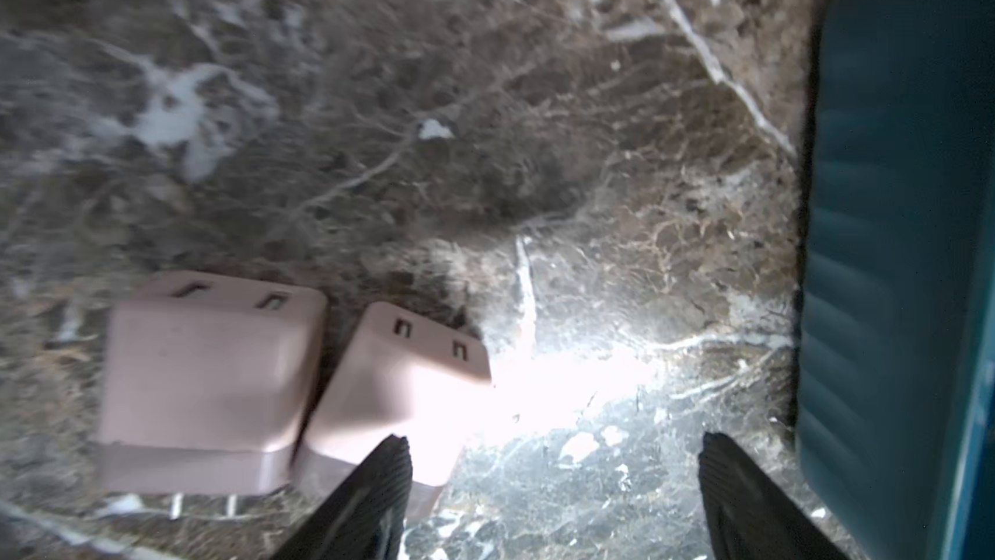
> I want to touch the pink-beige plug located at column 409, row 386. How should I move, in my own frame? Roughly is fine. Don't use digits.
left: four centimetres / up: one centimetre / forward: one centimetre
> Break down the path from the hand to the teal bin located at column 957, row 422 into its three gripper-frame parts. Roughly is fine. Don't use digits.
right: ten centimetres / up: one centimetre / forward: zero centimetres
